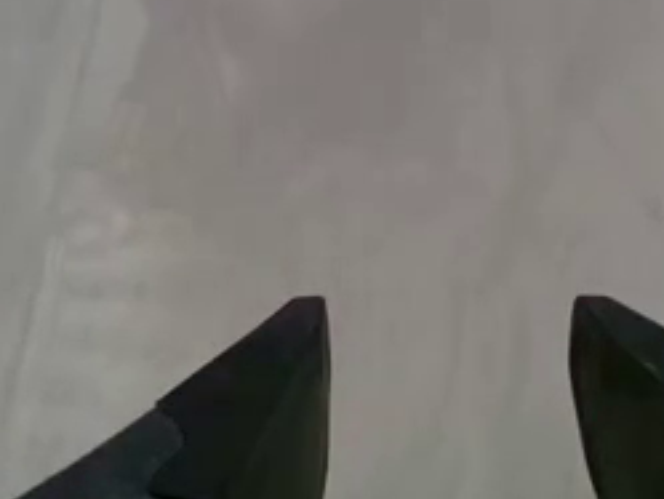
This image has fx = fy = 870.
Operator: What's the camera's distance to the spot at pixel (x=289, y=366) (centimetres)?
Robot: 8.6 centimetres
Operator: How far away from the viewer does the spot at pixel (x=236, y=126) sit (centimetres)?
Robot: 19.7 centimetres
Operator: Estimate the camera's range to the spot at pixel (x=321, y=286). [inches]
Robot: 7.0 inches
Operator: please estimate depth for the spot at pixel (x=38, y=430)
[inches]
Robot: 6.3 inches
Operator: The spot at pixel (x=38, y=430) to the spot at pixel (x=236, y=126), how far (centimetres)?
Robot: 7.8 centimetres
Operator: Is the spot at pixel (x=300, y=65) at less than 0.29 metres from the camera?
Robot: yes
